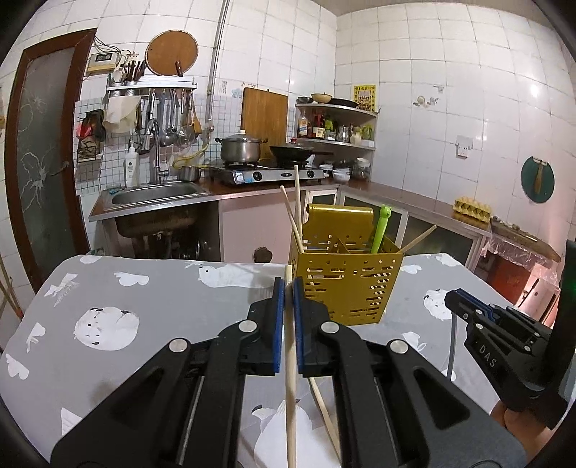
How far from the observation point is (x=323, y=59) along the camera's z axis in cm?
176.9

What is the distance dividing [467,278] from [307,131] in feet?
5.735

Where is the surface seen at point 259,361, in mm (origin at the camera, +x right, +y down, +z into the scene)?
(-9, 41, 60)

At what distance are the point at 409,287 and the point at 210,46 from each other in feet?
5.798

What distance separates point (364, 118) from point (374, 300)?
1.940 metres

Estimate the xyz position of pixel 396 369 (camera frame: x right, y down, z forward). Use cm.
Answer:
(3.2, 4.2, 5.0)

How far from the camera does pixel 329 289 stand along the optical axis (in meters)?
0.282

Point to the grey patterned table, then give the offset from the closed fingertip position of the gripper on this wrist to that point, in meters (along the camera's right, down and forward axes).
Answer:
[151, 310], offset (-0.213, 0.092, 0.154)

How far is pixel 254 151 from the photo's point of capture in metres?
1.242

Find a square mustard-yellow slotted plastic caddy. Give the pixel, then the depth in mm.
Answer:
(346, 288), 284 mm

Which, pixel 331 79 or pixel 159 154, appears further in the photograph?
pixel 331 79

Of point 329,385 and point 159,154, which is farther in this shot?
point 159,154

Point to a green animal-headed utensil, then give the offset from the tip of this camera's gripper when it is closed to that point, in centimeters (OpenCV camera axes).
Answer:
(381, 230), offset (14.7, -3.2, 20.0)

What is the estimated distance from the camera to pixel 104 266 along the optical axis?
13.60 inches

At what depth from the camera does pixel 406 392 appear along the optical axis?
1.58 inches

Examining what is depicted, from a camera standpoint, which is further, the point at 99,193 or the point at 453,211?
the point at 453,211

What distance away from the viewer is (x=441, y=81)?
1.183 m

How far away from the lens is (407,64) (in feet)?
4.426

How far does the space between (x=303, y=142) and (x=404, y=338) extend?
185.0 centimetres

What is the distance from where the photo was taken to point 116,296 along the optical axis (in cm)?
28.5
